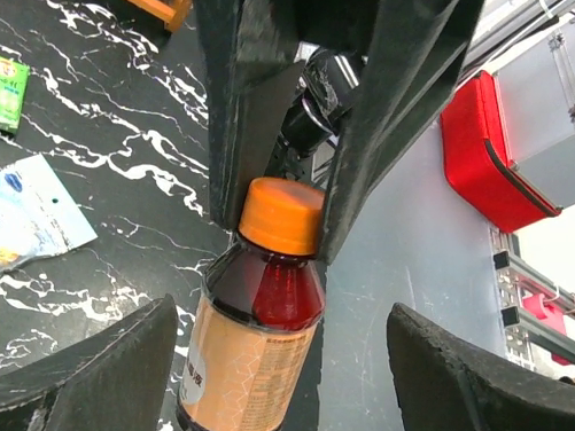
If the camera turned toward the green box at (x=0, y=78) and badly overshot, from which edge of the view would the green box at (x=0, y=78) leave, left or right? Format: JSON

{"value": "right"}

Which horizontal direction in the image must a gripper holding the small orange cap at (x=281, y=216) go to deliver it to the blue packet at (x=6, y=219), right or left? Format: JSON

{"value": "left"}

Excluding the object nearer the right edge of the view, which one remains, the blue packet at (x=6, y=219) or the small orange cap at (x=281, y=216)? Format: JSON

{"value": "the blue packet"}

